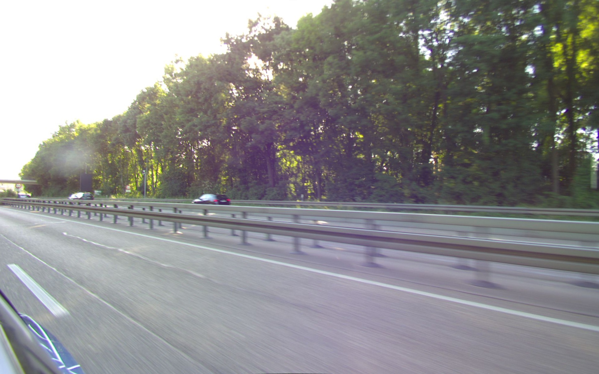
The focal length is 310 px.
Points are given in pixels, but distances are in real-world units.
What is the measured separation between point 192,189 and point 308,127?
28171 millimetres

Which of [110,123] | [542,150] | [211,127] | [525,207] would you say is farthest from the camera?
[110,123]

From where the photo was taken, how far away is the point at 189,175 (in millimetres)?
46071

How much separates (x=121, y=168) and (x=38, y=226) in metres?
56.1

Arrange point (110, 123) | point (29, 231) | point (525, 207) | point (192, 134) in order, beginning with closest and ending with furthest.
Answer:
point (29, 231) < point (525, 207) < point (192, 134) < point (110, 123)

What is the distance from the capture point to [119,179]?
71055mm

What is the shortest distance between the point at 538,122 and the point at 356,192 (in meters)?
13.6

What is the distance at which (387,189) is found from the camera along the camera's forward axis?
24920mm

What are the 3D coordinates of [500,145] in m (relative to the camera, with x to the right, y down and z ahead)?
(13.24, -2.53, 20.00)

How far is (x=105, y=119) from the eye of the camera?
2511 inches

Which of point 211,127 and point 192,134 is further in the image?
point 192,134

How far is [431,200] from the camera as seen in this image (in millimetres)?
22769

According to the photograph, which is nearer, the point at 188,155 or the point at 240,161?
the point at 240,161

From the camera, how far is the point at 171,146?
134 ft

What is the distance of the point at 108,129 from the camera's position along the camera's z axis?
6339 centimetres

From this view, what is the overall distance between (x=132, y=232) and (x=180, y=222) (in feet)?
8.41

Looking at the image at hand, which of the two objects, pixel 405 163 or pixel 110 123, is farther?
pixel 110 123

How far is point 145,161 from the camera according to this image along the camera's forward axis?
58.5 metres

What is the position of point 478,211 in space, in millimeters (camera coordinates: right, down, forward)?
(10557, 1442, 17933)

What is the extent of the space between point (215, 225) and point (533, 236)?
7.61 metres

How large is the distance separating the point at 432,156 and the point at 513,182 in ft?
30.7

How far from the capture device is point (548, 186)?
1964 cm

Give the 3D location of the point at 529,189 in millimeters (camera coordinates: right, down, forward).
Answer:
(14431, 241, 19101)
